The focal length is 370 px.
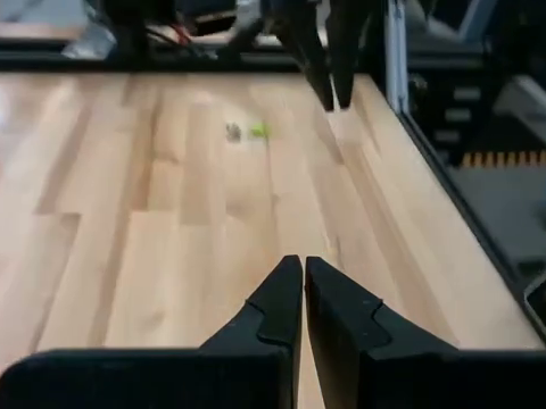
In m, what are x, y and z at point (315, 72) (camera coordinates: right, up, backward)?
(0.029, 0.092, -0.256)

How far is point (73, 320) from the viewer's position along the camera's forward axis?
258 mm

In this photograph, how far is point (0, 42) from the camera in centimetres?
52.5

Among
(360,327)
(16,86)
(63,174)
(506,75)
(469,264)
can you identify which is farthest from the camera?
(506,75)

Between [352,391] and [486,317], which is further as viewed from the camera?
[486,317]

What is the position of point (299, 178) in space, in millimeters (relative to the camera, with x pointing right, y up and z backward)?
(28, 27, -386)

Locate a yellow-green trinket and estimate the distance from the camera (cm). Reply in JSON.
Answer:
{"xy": [258, 130], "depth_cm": 44.5}

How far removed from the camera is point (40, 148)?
15.44 inches

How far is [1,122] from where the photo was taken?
421mm

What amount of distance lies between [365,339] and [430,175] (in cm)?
38.3

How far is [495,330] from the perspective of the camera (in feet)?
0.908

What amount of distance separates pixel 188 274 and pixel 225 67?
13.96 inches

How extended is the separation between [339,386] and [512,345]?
0.264 metres

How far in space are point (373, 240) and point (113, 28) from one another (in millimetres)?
443

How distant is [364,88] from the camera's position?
0.541m

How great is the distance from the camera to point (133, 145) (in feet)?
1.331

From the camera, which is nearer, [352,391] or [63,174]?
[352,391]

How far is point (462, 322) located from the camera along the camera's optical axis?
0.917 ft
